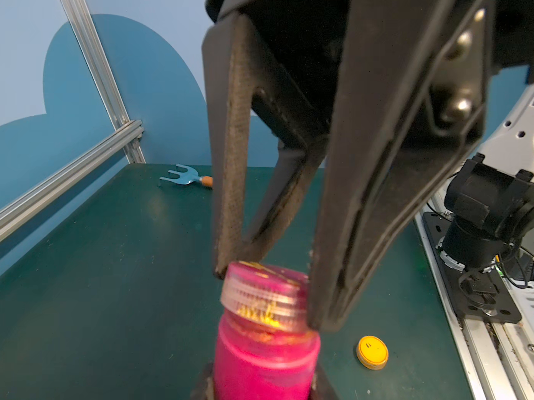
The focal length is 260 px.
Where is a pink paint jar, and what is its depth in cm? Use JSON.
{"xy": [267, 352], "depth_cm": 7.3}
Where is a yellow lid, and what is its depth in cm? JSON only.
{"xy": [371, 349], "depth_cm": 29.9}
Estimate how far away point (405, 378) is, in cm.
28.6
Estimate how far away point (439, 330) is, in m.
0.322
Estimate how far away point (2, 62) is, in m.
0.438
